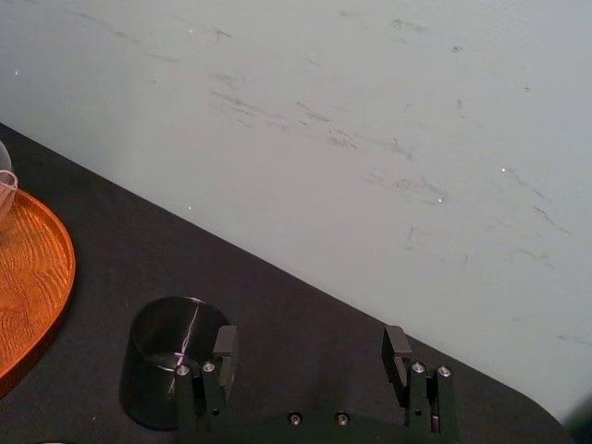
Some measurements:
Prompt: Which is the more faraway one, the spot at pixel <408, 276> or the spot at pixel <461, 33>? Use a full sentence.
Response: Between the spot at pixel <408, 276> and the spot at pixel <461, 33>, the greater distance from the camera belongs to the spot at pixel <408, 276>.

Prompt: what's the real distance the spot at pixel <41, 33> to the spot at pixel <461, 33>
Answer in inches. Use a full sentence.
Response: The direct distance between the spot at pixel <41, 33> and the spot at pixel <461, 33> works out to 18.6 in.

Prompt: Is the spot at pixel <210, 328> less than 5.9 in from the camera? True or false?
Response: false

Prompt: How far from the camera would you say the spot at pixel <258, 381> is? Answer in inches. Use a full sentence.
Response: The spot at pixel <258, 381> has a depth from the camera of 11.4 in.

